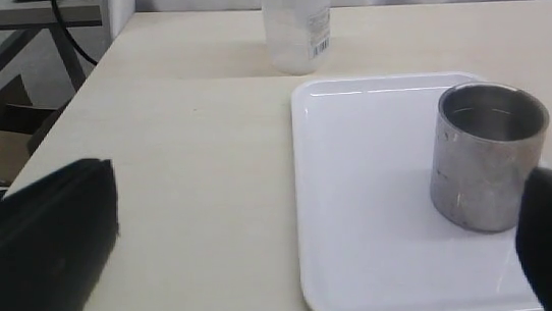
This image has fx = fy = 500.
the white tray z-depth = 36 centimeters
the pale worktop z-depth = 41 centimeters
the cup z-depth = 32 centimeters
